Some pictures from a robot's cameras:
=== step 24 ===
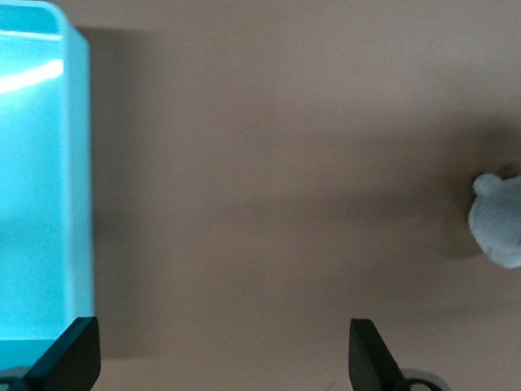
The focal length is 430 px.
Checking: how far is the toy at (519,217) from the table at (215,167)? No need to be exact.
about 293 millimeters

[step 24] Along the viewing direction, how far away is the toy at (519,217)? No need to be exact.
about 404 millimeters

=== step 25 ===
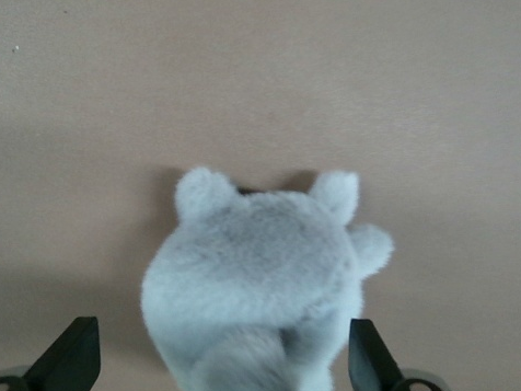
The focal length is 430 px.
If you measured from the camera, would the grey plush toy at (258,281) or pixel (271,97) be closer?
the grey plush toy at (258,281)

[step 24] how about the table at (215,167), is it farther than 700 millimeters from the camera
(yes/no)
no

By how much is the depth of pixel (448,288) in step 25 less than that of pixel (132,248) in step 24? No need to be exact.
187 millimeters

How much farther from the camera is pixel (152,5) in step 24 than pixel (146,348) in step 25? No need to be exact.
173 millimeters

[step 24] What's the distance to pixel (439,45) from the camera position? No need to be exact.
about 421 millimeters

